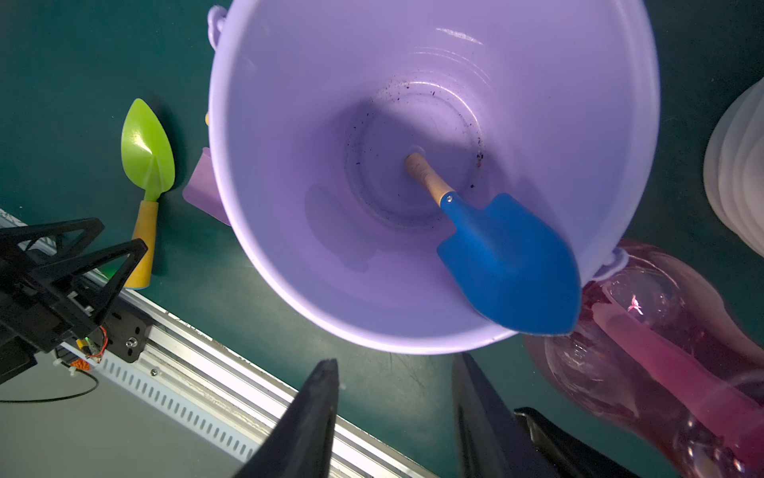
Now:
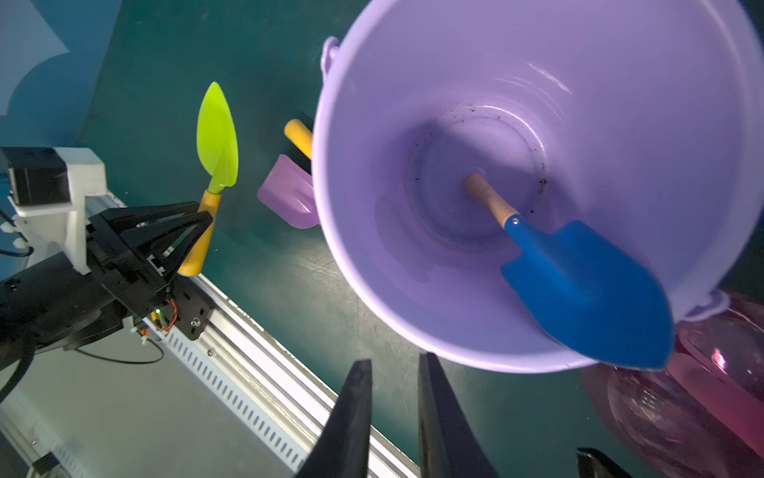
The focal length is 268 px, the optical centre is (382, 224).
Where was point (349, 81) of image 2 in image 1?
[246, 59]
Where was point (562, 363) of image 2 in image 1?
[488, 337]
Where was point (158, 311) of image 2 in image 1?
[86, 337]
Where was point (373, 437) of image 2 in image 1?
[340, 426]
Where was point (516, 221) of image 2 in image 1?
[450, 199]
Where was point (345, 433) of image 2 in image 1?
on the gripper
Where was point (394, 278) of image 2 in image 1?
[327, 272]
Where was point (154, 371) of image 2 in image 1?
[90, 403]
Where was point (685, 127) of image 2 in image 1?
[589, 94]
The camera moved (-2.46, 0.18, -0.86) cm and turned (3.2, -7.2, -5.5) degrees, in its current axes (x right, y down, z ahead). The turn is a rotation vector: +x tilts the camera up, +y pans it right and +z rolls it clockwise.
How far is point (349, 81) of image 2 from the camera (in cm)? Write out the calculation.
Match in image 1: (246, 59)
Lens distortion: small, but non-square pixels can throw off triangulation
Depth by eye: about 15.5 cm
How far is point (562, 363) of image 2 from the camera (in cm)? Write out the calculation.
Match in image 1: (488, 337)
Lens distortion: small, but non-square pixels can throw off triangulation
Depth by eye: about 13.5 cm
